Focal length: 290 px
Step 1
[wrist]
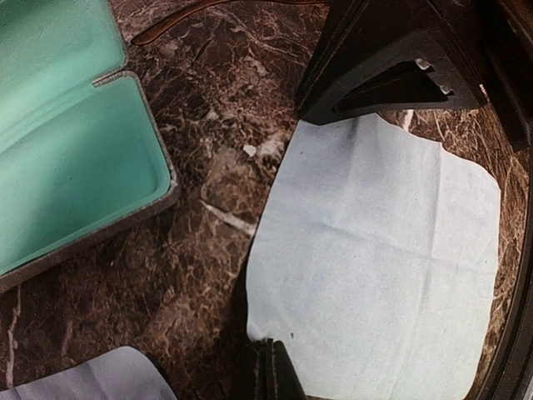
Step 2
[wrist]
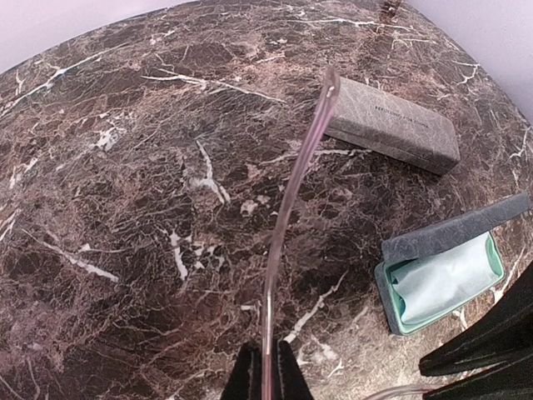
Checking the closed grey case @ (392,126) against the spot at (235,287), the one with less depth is the spot at (235,287).
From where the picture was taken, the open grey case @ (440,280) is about twenty-two centimetres away.
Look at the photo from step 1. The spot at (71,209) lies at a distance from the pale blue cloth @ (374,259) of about fourteen centimetres.
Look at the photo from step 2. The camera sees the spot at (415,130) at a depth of twenty-six centimetres.
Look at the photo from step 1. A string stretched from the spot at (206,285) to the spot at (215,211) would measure three centimetres.
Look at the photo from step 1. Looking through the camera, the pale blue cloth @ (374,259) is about twelve centimetres away.
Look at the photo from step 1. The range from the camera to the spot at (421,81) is nine centimetres.
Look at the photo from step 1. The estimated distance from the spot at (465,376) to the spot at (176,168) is eighteen centimetres.
